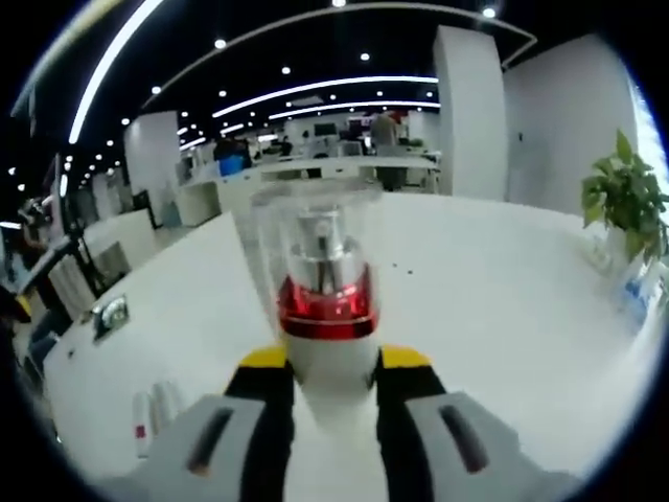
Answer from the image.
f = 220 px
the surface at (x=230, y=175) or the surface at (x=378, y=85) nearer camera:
surface at (x=230, y=175)
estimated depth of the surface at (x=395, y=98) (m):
4.34
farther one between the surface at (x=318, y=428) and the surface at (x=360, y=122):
surface at (x=360, y=122)
